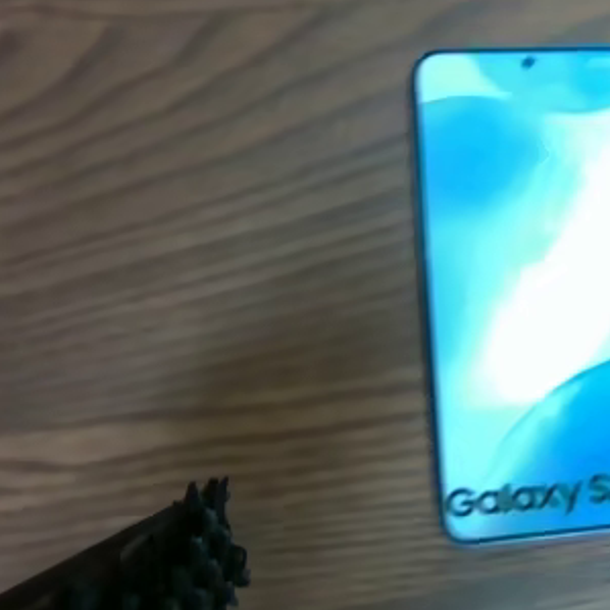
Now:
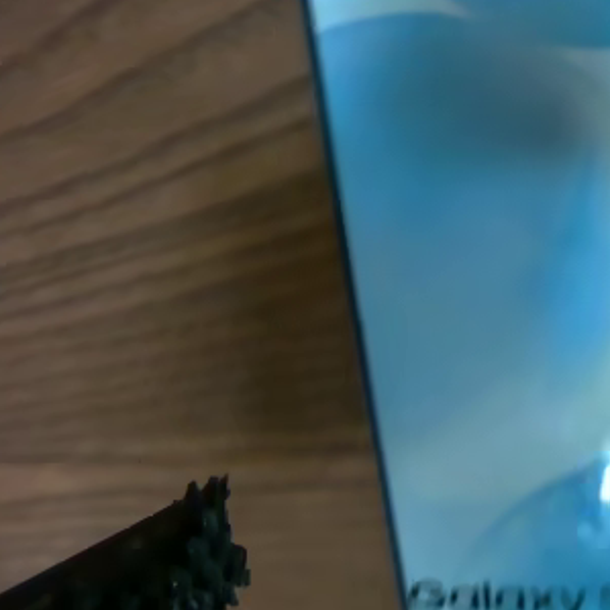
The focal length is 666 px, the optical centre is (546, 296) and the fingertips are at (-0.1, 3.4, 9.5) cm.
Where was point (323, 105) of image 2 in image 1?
[419, 146]
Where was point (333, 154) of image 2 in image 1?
[422, 175]
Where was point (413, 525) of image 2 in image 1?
[453, 438]
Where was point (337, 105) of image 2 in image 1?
[429, 145]
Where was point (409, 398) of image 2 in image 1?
[457, 342]
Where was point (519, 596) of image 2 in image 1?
[530, 494]
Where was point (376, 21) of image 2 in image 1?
[455, 100]
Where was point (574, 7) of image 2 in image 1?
[559, 95]
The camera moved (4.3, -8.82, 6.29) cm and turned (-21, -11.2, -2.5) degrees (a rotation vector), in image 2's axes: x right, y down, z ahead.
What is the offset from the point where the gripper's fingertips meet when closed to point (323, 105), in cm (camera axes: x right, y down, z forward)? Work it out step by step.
In image 1: (419, 146)
Lens distortion: small
Corrected for the turn = (419, 146) rotated by (21, 11.2, 2.5) degrees = (556, -146)
Shift in y = -146 - 105 = -251 px
Pixels from centre = -146 - 296 = -442 px
Depth = (focal length * move down - pixels from centre * move ahead) / shift = (666 * (-8.82) - (-442) * 6.29) / (-251) = (-5874.12 - (-2780.18)) / (-251) = -3093.94 / (-251) = 12.3 cm
Right of the camera = (x - centre x) * depth / focal length = (323 - 546) * 12.3 / 666 = -4.1 cm
Down from the camera = (y - centre y) * depth / focal length = (105 - 296) * 12.3 / 666 = -3.5 cm
Offset = (right, down, depth) - fingertips = (-4.1, -3.5, 12.3) - (-0.1, 3.4, 9.5) = (-4.0, -6.9, 2.8) cm
Between the fingers? no
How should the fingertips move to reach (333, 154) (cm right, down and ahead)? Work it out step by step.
In image 1: (422, 175)
Lens distortion: small
Corrected for the turn = (422, 175) rotated by (21, 11.2, 2.5) degrees = (558, -108)
Shift in y = -108 - 154 = -262 px
Pixels from centre = -108 - 296 = -404 px
Depth = (focal length * move down - pixels from centre * move ahead) / shift = (666 * (-8.82) - (-404) * 6.29) / (-262) = (-5874.12 - (-2541.16)) / (-262) = -3332.96 / (-262) = 12.7 cm
Right of the camera = (x - centre x) * depth / focal length = (333 - 546) * 12.7 / 666 = -4.1 cm
Down from the camera = (y - centre y) * depth / focal length = (154 - 296) * 12.7 / 666 = -2.7 cm
Offset = (right, down, depth) - fingertips = (-4.1, -2.7, 12.7) - (-0.1, 3.4, 9.5) = (-4.0, -6.1, 3.2) cm
Between the fingers? no
